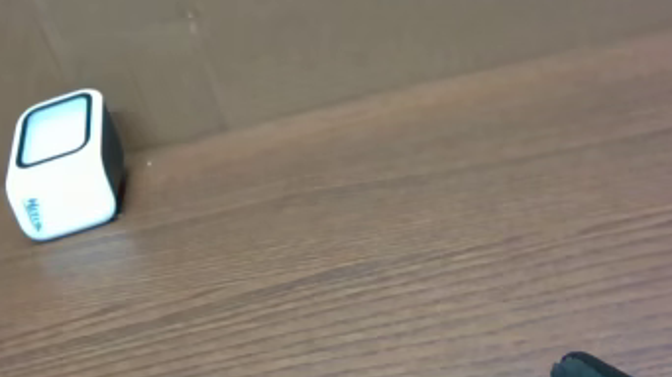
Depth-wise, which is further back, the point at [116, 65] or the point at [26, 360]? Answer in JSON.

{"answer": "point at [116, 65]"}

How far away from the viewer does the point at [270, 158] sit (cm)? Answer in JSON.

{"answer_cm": 57.0}

Is the point at [154, 321] further back in the scene than the point at [57, 112]? Answer in JSON.

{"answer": false}

Is it more than 100 cm from the camera to the point at [8, 224]? Answer in JSON.

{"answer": false}

The point at [181, 50] — depth (cm)? Answer in JSON.

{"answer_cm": 60.6}

what's the real distance the point at [116, 65] to the point at [270, 158]
In cm, please. Answer in JSON.

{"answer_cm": 19.3}

